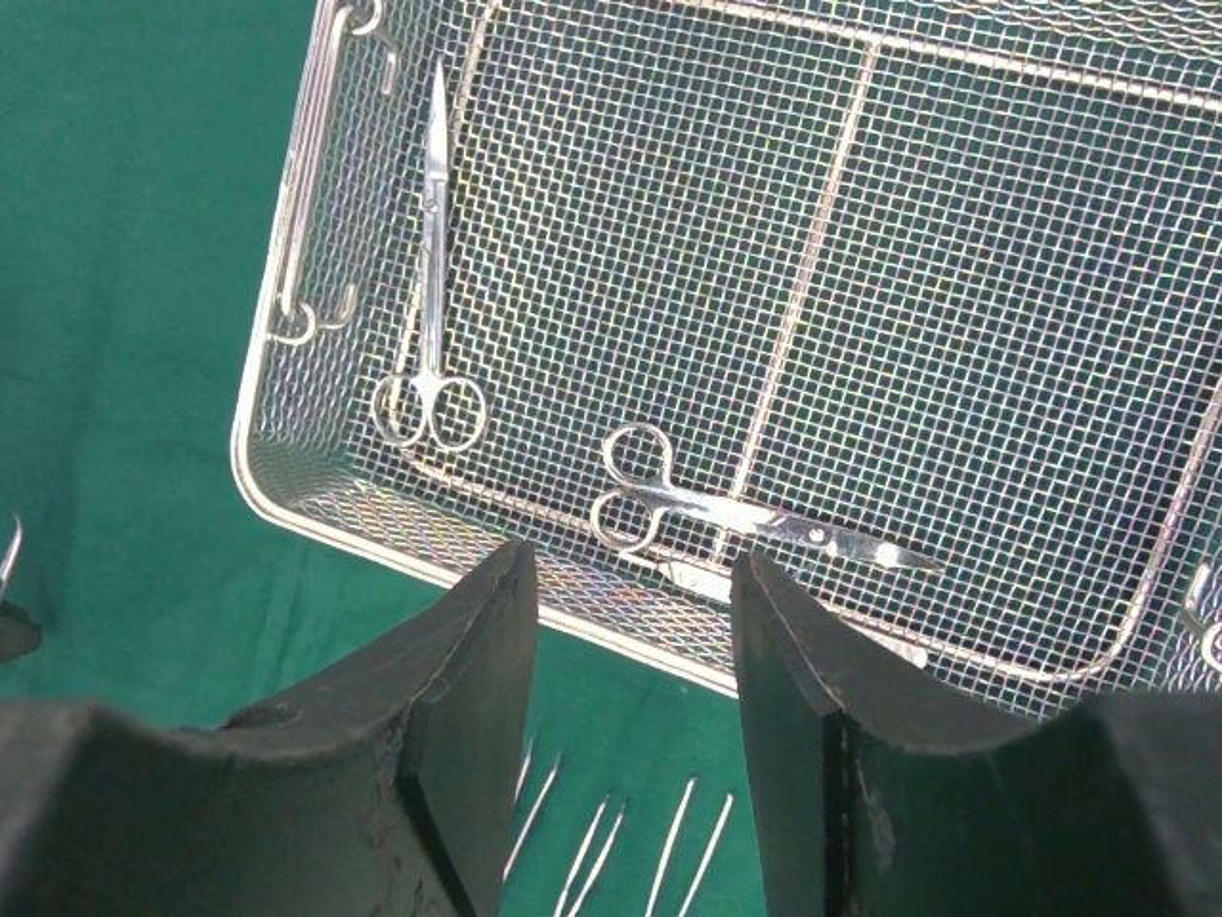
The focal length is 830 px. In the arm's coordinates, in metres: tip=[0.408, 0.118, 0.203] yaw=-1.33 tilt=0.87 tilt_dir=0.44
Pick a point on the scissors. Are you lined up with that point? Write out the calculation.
Scissors: at (755, 520)
Where the gripper would land if lowered vertically: (741, 501)
Error right in the picture ≈ 0.005 m
Error up in the picture ≈ -0.007 m
Picture right, in the arm's axes = (cos(yaw), sin(yaw)) = (cos(-1.33), sin(-1.33)) = (0.238, -0.971)
Picture up, in the arm's axes = (-sin(yaw), cos(yaw)) = (0.971, 0.238)
Move = error right × picture right + error up × picture up = 0.005 × (0.238, -0.971) + (-0.007) × (0.971, 0.238) = (-0.006, -0.007) m
Goal = tip + move = (0.408, 0.118) + (-0.006, -0.007) = (0.402, 0.111) m
Distance to move = √((-0.006)² + (-0.007)²) = 0.009 m
Lined up (within 0.02 m)? 0.009 < 0.02, so yes
